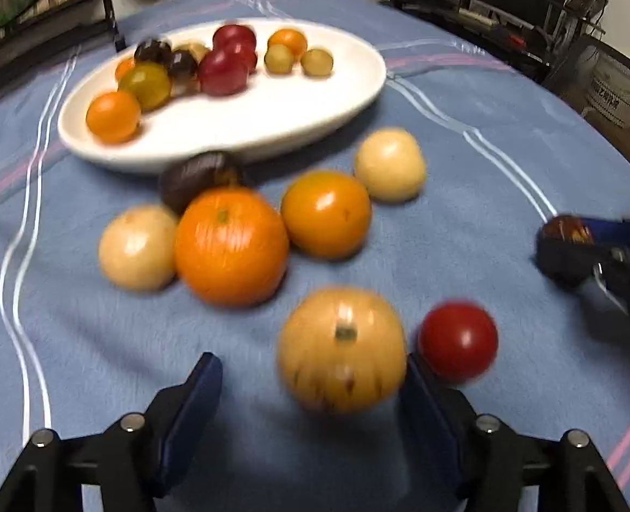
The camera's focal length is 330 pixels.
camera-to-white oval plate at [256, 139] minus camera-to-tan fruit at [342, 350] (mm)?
Relative to the tan fruit at [342, 350], the white oval plate at [256, 139] is further back by 56 millimetres.

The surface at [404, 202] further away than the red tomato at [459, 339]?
Yes

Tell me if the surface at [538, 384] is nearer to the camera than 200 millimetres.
Yes

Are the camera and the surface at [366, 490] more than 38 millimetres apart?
Yes

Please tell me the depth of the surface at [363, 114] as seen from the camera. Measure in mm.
From where the picture was taken, the surface at [363, 114] is about 224 millimetres away.

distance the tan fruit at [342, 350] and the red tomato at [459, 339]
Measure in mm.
The vector from the tan fruit at [342, 350] to the red tomato at [459, 339] has a length of 43 millimetres.

